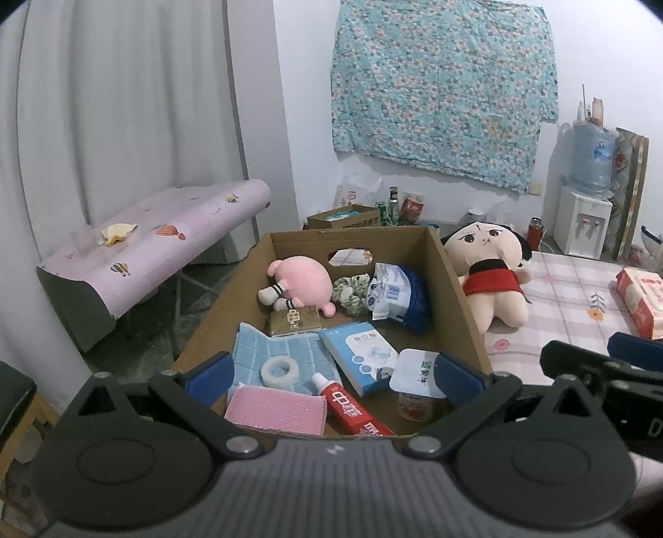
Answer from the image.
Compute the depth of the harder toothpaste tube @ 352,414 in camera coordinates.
12.0 in

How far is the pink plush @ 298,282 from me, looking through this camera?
19.0 in

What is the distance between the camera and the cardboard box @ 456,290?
13.3 in

